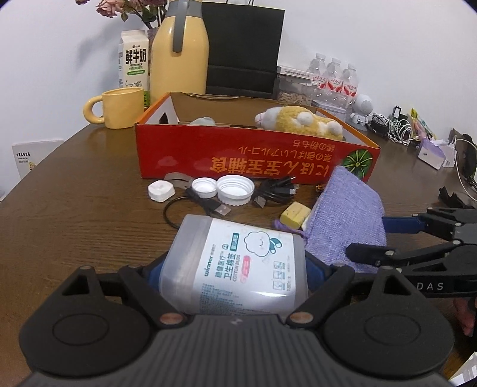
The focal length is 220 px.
Input: Is the yellow block seen at column 295, row 213 too wide to be grasped by fingers that can open only to 5.2 centimetres?
Output: no
Input: If the robot picked up the cotton-bud box seen at column 238, row 265 and carried it to the red cardboard box seen at column 238, row 161, would that object end up farther from the camera or closer to it than where it started?
Output: farther
Input: Along the camera's depth axis, is the yellow block seen at column 295, row 213 farther or closer than the yellow mug seen at column 119, row 109?
Output: closer
Input: Against the yellow plush toy seen at column 301, row 122, is the yellow block seen at column 295, row 213 down or up in the picture?
Output: down
Input: On screen, is the yellow plush toy seen at column 301, row 122 positioned down or up compared with the cotton-bud box seen at column 238, row 265?
Output: up
Input: Which way must the yellow mug seen at column 119, row 109 move to reach the cotton-bud box seen at column 238, row 265, left or right?
Output: right
